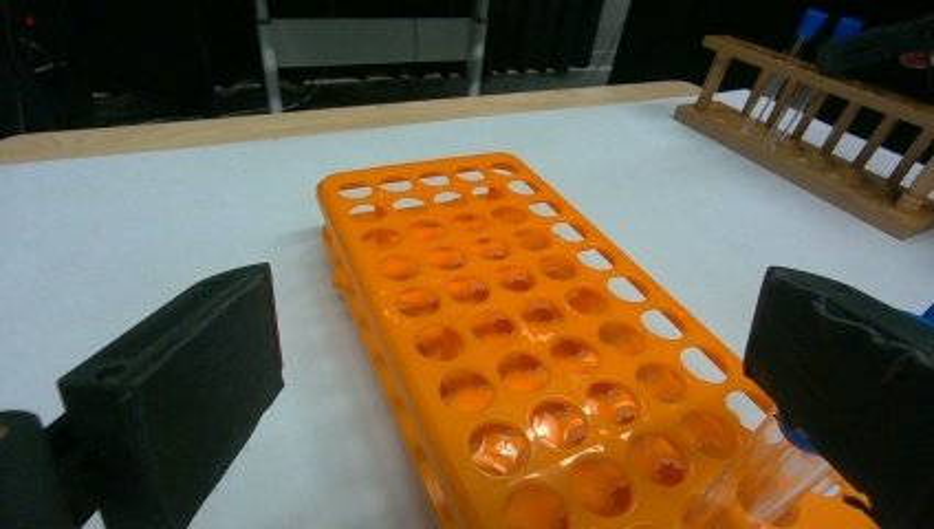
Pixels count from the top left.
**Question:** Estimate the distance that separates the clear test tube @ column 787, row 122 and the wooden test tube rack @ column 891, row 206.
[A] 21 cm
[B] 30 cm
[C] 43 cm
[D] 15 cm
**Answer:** A

